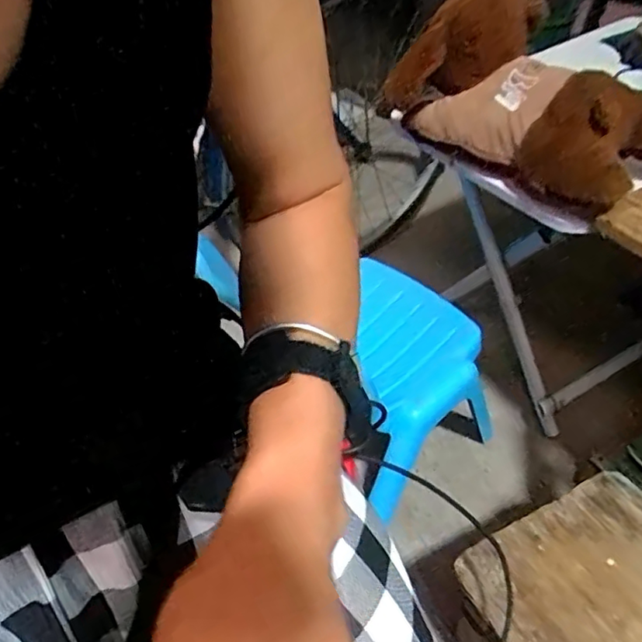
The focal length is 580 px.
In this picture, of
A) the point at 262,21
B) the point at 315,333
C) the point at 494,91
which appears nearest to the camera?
the point at 262,21

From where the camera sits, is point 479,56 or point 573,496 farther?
point 479,56

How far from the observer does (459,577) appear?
2.043ft

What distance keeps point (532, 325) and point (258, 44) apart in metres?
0.86

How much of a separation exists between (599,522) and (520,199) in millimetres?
393

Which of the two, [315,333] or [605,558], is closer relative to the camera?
[315,333]

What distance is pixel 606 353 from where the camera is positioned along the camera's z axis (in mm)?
871

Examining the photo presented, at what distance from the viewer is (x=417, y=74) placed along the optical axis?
0.76 m

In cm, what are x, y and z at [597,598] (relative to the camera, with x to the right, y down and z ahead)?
(28.9, 29.0, 59.2)

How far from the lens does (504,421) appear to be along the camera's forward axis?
112.2cm

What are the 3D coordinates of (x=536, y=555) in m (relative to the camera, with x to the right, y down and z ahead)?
(0.238, 0.259, 0.627)

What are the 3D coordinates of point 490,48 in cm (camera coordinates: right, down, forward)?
(22.0, -35.2, 78.8)

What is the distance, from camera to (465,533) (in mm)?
941

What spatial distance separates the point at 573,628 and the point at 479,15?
744 millimetres

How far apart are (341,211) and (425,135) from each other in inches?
21.88

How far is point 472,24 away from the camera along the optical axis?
2.620 feet

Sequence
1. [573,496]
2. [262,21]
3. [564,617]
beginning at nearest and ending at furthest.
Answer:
[262,21] → [564,617] → [573,496]

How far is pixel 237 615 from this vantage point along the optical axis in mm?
166

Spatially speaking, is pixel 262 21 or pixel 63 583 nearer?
pixel 262 21

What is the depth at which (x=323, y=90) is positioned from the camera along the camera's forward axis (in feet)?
0.97

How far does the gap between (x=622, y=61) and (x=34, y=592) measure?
1117 millimetres

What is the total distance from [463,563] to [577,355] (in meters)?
0.45

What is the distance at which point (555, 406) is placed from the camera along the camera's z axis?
1.04 m
